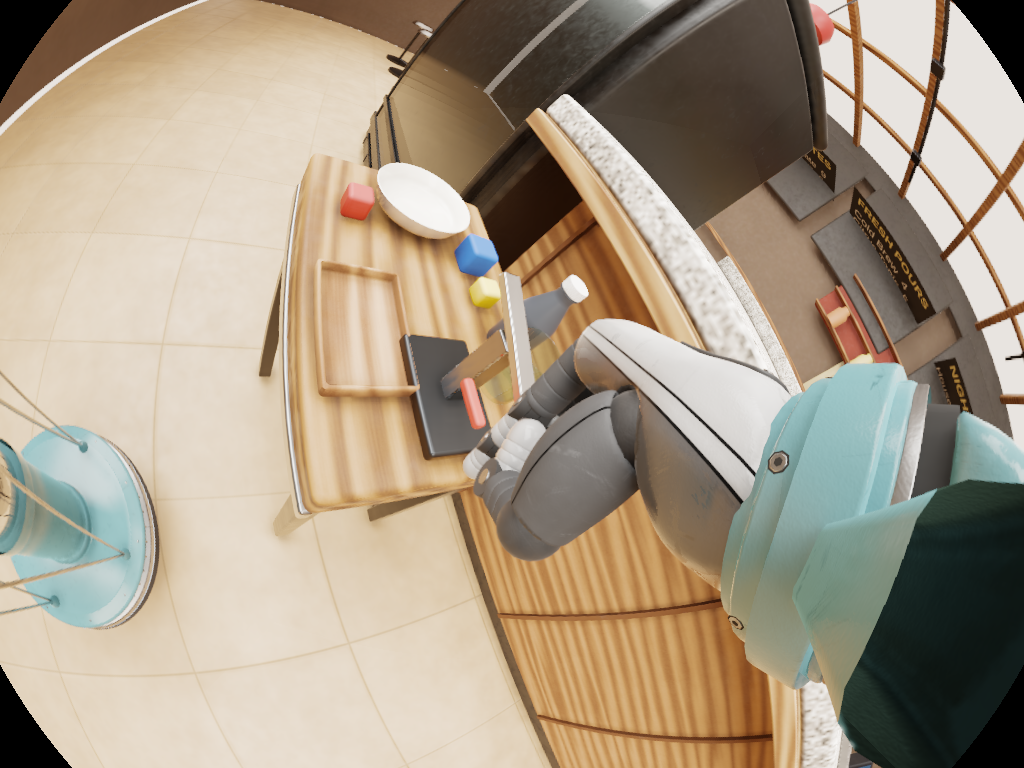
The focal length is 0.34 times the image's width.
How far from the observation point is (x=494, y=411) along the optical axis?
49.2 cm

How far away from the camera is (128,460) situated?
0.460 meters

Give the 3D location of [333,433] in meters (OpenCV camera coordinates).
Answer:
(-0.181, 0.050, 0.323)

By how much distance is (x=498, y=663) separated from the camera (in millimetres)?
1035

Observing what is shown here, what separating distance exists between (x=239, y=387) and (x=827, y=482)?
127.1cm

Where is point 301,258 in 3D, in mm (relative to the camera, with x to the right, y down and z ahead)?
(-274, -163, 382)

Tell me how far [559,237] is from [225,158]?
177.8 cm

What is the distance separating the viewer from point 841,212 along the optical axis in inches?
102.17

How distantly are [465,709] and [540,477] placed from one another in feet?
4.489

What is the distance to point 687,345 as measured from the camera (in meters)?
0.095

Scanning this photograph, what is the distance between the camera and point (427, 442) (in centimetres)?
37.4

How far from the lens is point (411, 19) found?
3.386 meters

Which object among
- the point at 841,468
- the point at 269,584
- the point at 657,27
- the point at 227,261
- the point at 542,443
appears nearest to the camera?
the point at 841,468

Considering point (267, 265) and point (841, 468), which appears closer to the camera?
point (841, 468)

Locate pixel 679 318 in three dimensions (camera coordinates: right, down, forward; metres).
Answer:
(0.258, -0.101, 0.495)

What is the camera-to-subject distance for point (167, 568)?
20.55 inches

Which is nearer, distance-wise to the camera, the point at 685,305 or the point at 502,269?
the point at 685,305

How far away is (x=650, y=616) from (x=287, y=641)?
3.238 feet

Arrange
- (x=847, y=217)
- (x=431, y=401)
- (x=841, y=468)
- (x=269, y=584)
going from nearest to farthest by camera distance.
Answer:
(x=841, y=468) < (x=431, y=401) < (x=269, y=584) < (x=847, y=217)

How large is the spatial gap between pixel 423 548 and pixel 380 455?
92.0 centimetres

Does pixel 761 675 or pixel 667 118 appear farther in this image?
pixel 667 118

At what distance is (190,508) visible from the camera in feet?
2.132

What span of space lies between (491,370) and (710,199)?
1.334 m
